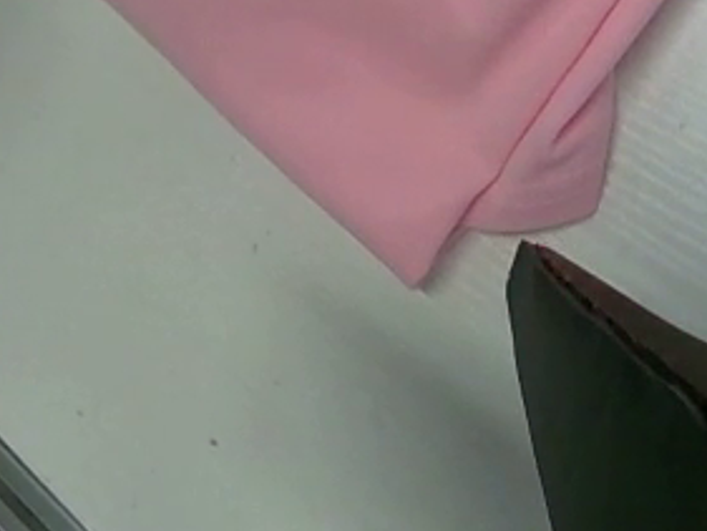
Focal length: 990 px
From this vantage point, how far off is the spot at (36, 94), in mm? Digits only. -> 359
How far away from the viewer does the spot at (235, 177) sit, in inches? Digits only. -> 12.7
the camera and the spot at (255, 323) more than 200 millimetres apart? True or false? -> True.
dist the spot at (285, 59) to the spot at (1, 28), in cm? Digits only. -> 12.9
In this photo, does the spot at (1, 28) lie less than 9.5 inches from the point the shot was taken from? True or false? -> False.
